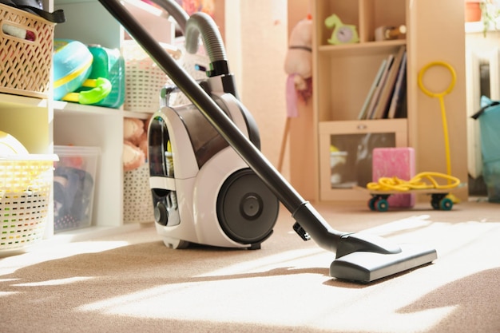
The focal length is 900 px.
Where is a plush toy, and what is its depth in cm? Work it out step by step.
Position in the image: (299, 65)
Opposite edges: (294, 116), (304, 18)
Apparent size = √((304 - 294)² + (116 - 18)²) = 99 px
Real size ≈ 43.8 cm
Distance = focal length × real size / apparent size = 900 × 43.8 / 99 = 398.2 cm
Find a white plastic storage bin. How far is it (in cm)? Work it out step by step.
Position in the image: (74, 186)
Opposite edges: (69, 229), (79, 147)
Apparent size = √((79 - 69)² + (229 - 147)²) = 83 px
Real size ≈ 26.7 cm
Distance = focal length × real size / apparent size = 900 × 26.7 / 83 = 289.5 cm
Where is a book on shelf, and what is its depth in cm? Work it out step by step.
Position in the image: (388, 86)
Opposite edges: (377, 118), (402, 45)
Apparent size = √((402 - 377)² + (118 - 45)²) = 77 px
Real size ≈ 32.8 cm
Distance = focal length × real size / apparent size = 900 × 32.8 / 77 = 383.4 cm
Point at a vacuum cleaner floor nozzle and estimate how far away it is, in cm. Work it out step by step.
Position in the image: (380, 263)
Opposite edges: (330, 271), (436, 254)
Apparent size = √((436 - 330)² + (271 - 254)²) = 107 px
Real size ≈ 26.0 cm
Distance = focal length × real size / apparent size = 900 × 26.0 / 107 = 218.7 cm
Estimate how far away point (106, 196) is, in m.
2.993
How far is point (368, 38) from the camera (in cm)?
391.2
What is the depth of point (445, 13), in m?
3.922
